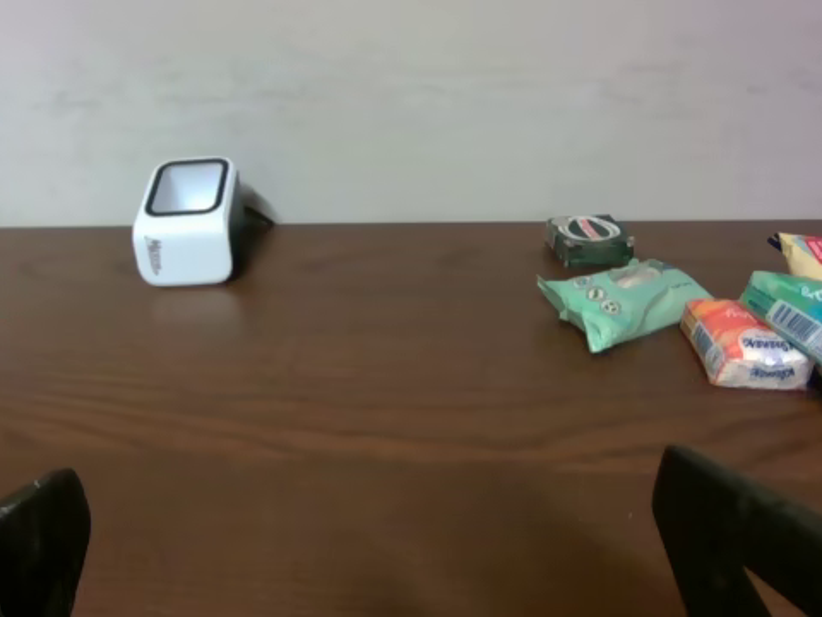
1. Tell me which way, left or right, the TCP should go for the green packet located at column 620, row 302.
I'm going with right.
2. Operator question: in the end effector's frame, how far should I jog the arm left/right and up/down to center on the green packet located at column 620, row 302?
Go 18.5cm right and 9.0cm down.
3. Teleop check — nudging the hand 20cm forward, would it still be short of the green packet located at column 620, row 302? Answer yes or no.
Yes
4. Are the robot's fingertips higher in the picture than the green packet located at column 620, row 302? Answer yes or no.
No.
